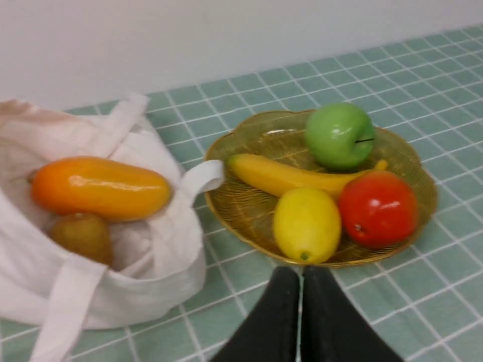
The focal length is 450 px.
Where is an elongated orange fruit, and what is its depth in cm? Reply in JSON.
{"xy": [99, 187], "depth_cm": 39.0}
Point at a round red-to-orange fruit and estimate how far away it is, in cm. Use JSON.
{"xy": [378, 208], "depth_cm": 41.1}
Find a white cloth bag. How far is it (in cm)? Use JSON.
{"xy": [133, 297], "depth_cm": 31.8}
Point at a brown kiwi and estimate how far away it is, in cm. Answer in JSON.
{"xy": [81, 237], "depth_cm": 37.5}
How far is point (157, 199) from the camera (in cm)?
41.2
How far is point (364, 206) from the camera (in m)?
0.41
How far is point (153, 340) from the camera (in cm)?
36.9
